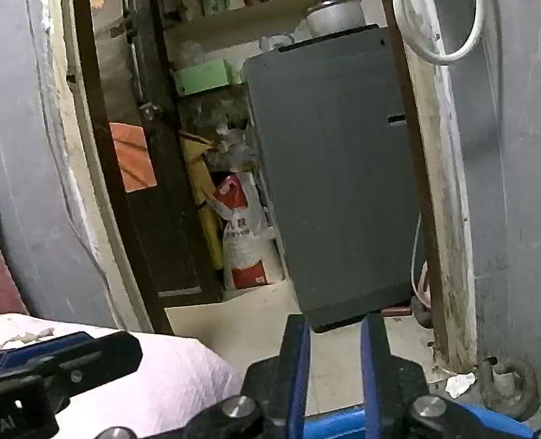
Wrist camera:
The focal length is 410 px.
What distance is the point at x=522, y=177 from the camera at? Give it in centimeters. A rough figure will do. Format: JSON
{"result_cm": 64}
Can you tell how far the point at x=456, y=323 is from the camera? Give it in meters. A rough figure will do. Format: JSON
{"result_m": 0.84}
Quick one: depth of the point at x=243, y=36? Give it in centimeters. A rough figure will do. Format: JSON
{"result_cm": 193}
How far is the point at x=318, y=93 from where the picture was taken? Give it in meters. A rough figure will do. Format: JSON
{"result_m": 1.07}
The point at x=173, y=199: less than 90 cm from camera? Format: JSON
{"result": false}
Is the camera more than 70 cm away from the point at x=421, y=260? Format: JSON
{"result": true}
